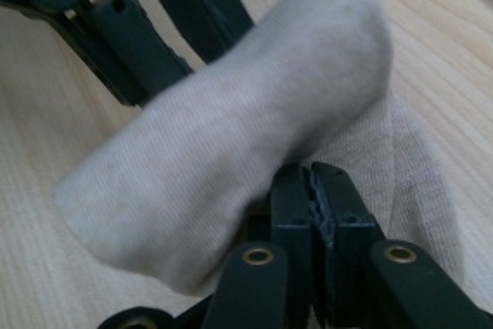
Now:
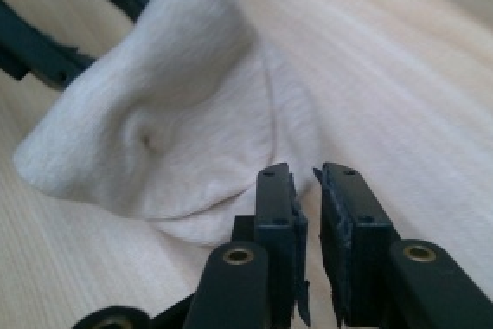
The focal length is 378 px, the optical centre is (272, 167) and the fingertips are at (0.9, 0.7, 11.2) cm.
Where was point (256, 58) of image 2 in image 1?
[386, 115]
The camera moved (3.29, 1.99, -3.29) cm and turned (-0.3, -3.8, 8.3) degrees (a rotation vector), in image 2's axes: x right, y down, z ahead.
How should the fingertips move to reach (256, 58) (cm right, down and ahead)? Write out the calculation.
Match in image 1: (386, 115)
Lens distortion: small
With the camera's turn undone = (386, 115) rotated by (0.3, 3.8, -8.3) degrees = (405, 94)
Parallax in x = 405 - 256 = 149 px
Pixels from centre = 405 - 272 = 133 px
Depth = (focal length * move right - pixels from centre * move ahead) / parallax = (378 * 3.29 - 133 * (-3.29)) / 149 = (1243.62 - (-437.57)) / 149 = 1681.19 / 149 = 11.3 cm
Right of the camera = (x - centre x) * depth / focal length = (256 - 272) * 11.3 / 378 = -0.5 cm
Down from the camera = (y - centre y) * depth / focal length = (58 - 167) * 11.3 / 378 = -3.3 cm
Offset = (right, down, depth) - fingertips = (-0.5, -3.3, 11.3) - (0.9, 0.7, 11.2) = (-1.4, -4.0, 0.1) cm
Between the fingers? no
